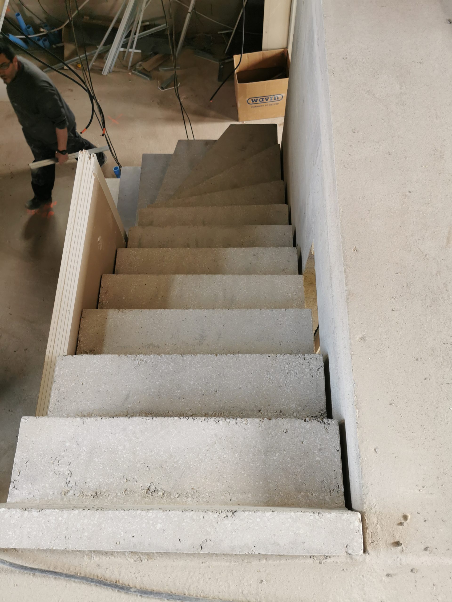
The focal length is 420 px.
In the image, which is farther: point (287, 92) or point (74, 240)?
point (287, 92)

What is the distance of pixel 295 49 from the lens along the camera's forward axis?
303 centimetres

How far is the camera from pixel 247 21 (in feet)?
17.2

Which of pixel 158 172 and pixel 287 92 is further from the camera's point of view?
pixel 158 172

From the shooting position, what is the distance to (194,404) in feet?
5.56

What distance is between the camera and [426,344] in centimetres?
136

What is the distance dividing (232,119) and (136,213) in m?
1.97

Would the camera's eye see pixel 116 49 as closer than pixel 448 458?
No

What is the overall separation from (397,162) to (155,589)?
167cm

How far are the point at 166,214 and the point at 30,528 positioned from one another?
97.2 inches

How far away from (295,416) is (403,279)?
68cm

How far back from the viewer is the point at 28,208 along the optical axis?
14.9 ft

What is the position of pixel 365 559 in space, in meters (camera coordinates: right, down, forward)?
(0.40, 0.74, 1.20)

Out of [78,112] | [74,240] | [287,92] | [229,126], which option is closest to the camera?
[74,240]

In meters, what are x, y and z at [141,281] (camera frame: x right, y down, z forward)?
(-0.48, -0.11, 2.37)

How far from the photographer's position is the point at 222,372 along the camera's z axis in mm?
1726

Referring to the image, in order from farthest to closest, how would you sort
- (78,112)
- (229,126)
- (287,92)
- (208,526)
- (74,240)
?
(78,112) > (229,126) > (287,92) > (74,240) > (208,526)

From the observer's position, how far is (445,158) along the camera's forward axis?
5.29ft

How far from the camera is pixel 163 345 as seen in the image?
203cm

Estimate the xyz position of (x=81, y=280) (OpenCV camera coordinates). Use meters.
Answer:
(-0.74, -0.11, 2.14)

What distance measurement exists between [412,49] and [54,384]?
7.01 feet

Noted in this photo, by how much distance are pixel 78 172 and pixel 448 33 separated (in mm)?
1888

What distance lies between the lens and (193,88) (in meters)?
5.39
